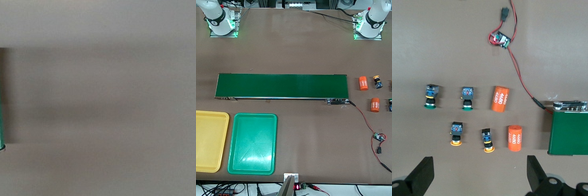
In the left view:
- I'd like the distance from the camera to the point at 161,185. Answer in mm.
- 584 mm
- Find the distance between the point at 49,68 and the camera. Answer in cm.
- 49.1 cm
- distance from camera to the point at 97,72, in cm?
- 50.1 cm
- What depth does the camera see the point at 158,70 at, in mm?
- 510 mm
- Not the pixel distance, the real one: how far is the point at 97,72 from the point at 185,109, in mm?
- 162 mm
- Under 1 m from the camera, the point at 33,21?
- yes
